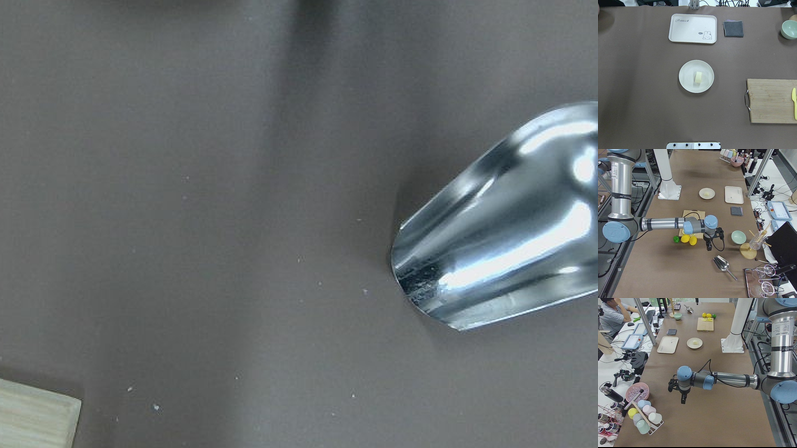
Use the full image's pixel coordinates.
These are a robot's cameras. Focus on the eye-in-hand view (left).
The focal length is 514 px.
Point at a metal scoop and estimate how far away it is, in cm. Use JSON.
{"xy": [514, 252], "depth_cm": 28.3}
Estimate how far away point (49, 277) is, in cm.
31.0
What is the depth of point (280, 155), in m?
0.306
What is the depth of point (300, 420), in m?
0.306
